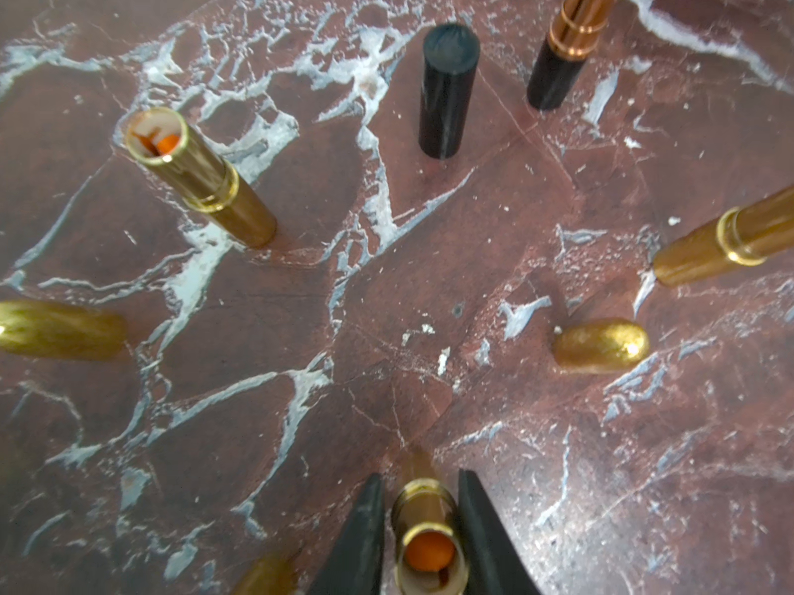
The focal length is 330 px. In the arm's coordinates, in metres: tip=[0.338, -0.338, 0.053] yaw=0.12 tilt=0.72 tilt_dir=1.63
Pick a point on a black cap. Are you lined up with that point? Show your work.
Black cap: pixel (452, 44)
Where the gripper would land, going straight down: (420, 484)
Error right in the picture: about 0.011 m
Error up in the picture: about 0.133 m
Picture right, in the arm's axes = (cos(yaw), sin(yaw)) = (cos(0.12), sin(0.12)) = (0.993, 0.120)
Picture up, in the arm's axes = (-sin(yaw), cos(yaw)) = (-0.120, 0.993)
Move = error right * picture right + error up * picture up = 0.011 * (0.993, 0.120) + 0.133 * (-0.120, 0.993) = (-0.005, 0.133) m
New position = tip + move = (0.338, -0.338) + (-0.005, 0.133) = (0.333, -0.205) m
Length of the move = sqrt((-0.005)^2 + 0.133^2) = 0.133 m
Lined up (within 0.02 m)? 0.133 >= 0.02, so no
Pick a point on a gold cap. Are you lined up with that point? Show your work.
Gold cap: pixel (38, 329)
Where the gripper would land, going straight down: (420, 484)
Error right in the picture: about -0.123 m
Error up in the picture: about 0.042 m
Picture right, in the arm's axes = (cos(yaw), sin(yaw)) = (cos(0.12), sin(0.12)) = (0.993, 0.120)
Picture up, in the arm's axes = (-sin(yaw), cos(yaw)) = (-0.120, 0.993)
Move = error right * picture right + error up * picture up = -0.123 * (0.993, 0.120) + 0.042 * (-0.120, 0.993) = (-0.127, 0.027) m
New position = tip + move = (0.338, -0.338) + (-0.127, 0.027) = (0.211, -0.311) m
Length of the move = sqrt((-0.127)^2 + 0.027^2) = 0.130 m
Lined up (within 0.02 m)? 0.130 >= 0.02, so no
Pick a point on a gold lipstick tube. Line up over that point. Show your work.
Gold lipstick tube: pixel (170, 149)
Where the gripper would land, going straight down: (420, 484)
Error right in the picture: about -0.070 m
Error up in the picture: about 0.085 m
Picture right, in the arm's axes = (cos(yaw), sin(yaw)) = (cos(0.12), sin(0.12)) = (0.993, 0.120)
Picture up, in the arm's axes = (-sin(yaw), cos(yaw)) = (-0.120, 0.993)
Move = error right * picture right + error up * picture up = -0.070 * (0.993, 0.120) + 0.085 * (-0.120, 0.993) = (-0.080, 0.076) m
New position = tip + move = (0.338, -0.338) + (-0.080, 0.076) = (0.258, -0.262) m
Length of the move = sqrt((-0.080)^2 + 0.076^2) = 0.110 m
Lined up to begin with (within 0.02 m)? 0.110 >= 0.02, so no
